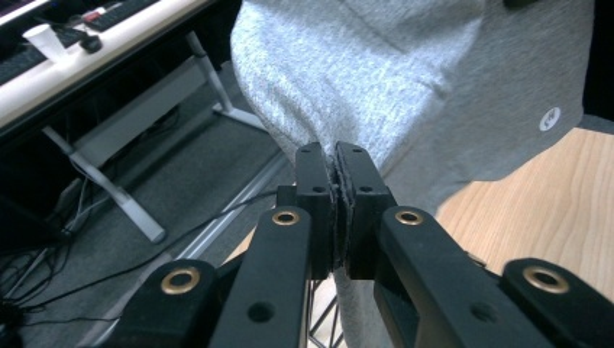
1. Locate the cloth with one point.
406,80
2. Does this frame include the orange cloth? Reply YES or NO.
NO
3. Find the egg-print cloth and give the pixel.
The camera can't see the egg-print cloth from here.
